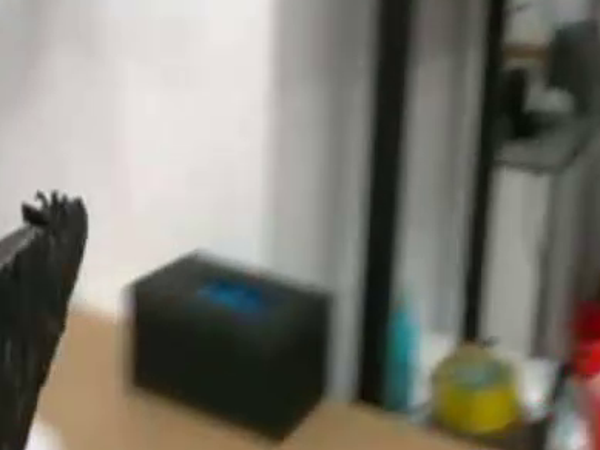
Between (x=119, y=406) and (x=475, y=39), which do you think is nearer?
(x=119, y=406)

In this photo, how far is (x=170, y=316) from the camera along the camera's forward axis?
0.812m

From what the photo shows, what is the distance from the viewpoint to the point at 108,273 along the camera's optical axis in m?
1.028

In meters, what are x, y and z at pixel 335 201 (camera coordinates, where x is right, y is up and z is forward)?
(0.048, 0.027, 1.028)

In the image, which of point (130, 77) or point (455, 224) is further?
point (455, 224)

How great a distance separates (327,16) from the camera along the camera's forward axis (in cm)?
94.0

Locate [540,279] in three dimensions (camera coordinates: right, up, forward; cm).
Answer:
(60.1, -9.9, 186.5)

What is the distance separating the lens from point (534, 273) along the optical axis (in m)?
1.850

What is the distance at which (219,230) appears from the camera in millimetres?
929

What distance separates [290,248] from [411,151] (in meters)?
0.405

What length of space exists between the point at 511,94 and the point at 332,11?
124.1cm

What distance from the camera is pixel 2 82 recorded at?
107.7cm

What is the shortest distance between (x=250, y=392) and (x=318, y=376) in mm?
95

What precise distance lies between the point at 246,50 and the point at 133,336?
0.274 m

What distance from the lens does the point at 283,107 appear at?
89.1 centimetres

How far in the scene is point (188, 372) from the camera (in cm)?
81.2

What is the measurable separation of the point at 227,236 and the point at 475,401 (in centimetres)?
40.3

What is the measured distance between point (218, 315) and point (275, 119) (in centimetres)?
19.3

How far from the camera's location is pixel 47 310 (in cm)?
11.2

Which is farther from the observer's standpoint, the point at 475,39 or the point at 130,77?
the point at 475,39

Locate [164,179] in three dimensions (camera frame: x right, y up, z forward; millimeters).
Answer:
(-170, 45, 959)
